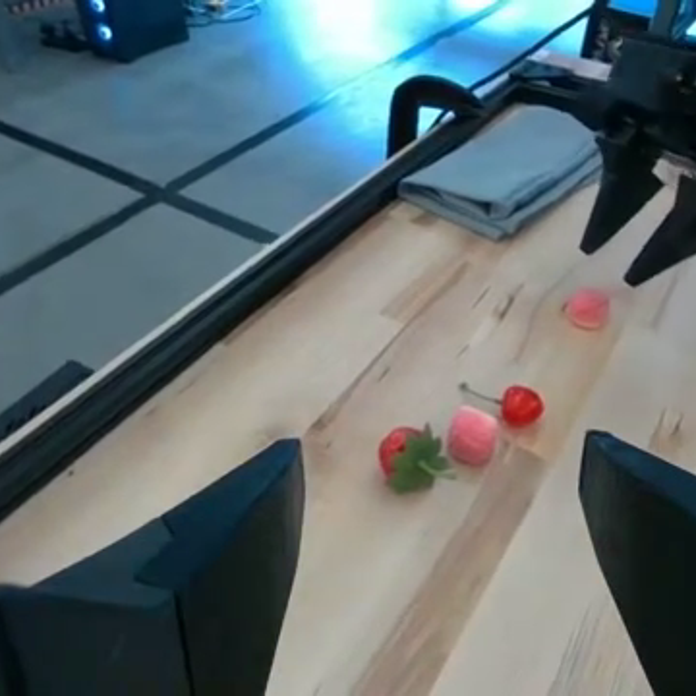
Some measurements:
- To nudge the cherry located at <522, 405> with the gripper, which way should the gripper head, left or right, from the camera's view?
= right
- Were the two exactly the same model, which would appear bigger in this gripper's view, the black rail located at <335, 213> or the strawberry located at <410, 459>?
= the strawberry
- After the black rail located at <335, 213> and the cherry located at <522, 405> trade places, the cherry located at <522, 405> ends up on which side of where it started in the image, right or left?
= left
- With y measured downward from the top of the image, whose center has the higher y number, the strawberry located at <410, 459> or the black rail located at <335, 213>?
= the strawberry
